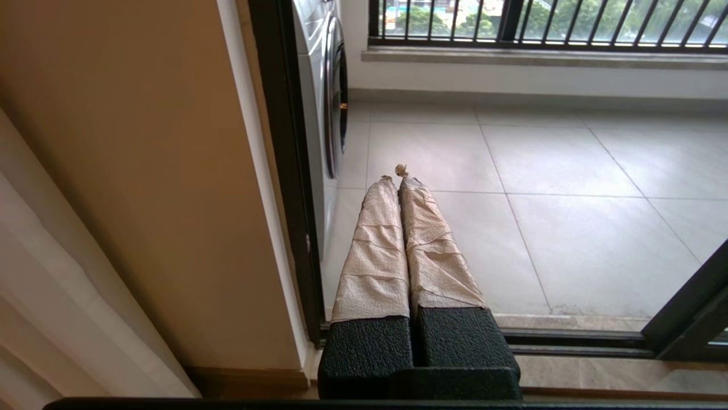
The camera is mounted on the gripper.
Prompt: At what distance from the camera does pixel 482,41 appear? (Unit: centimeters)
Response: 192.5 centimeters

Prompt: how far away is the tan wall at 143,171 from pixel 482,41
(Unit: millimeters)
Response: 1904 millimeters

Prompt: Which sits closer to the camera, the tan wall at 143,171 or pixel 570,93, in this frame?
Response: the tan wall at 143,171

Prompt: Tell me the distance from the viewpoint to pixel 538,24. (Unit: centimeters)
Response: 187.0 centimeters

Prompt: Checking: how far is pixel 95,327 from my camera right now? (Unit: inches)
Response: 20.0 inches

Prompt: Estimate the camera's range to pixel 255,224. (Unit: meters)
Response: 0.535 meters

